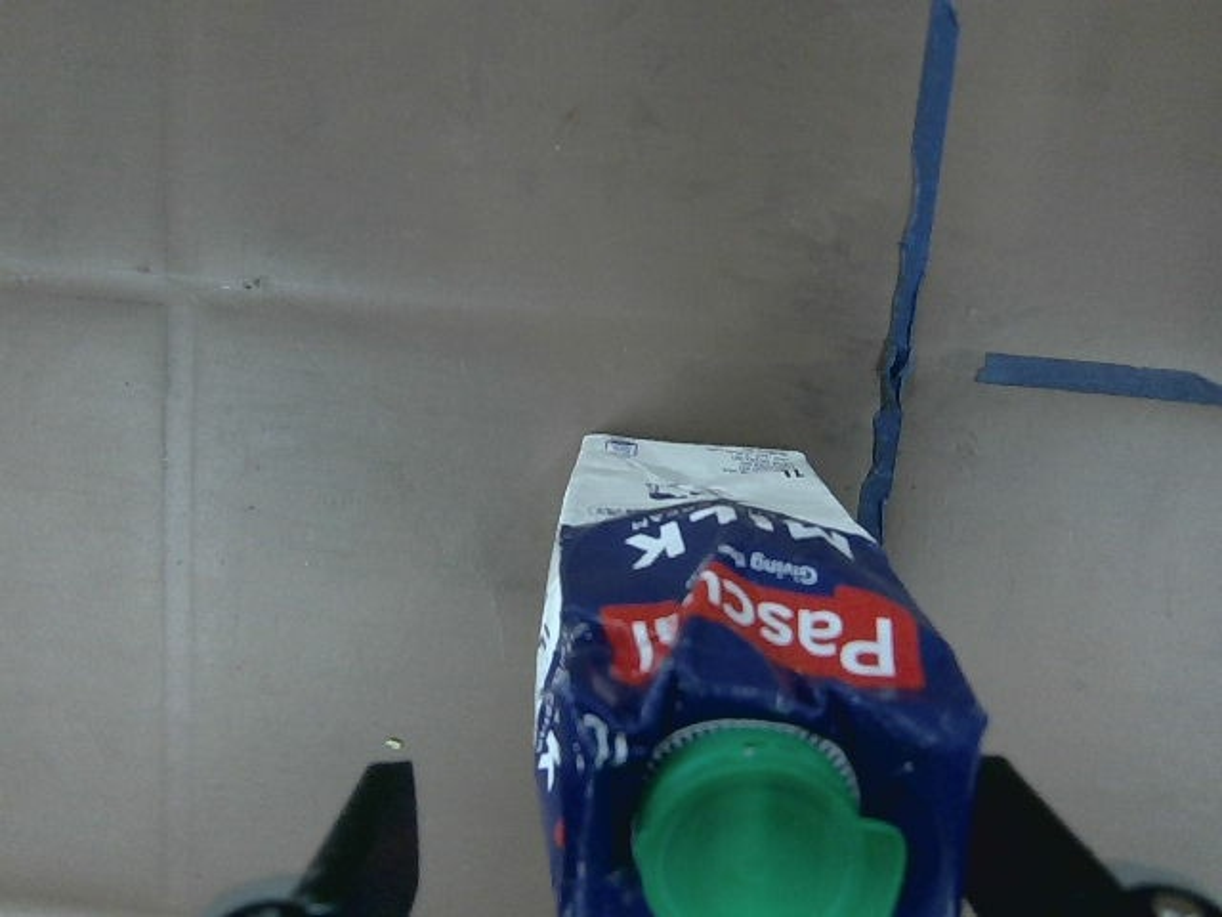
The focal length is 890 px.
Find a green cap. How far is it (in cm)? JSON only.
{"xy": [753, 830], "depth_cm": 11.5}
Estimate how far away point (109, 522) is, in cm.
30.5
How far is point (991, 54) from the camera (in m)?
0.271
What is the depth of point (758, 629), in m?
0.134
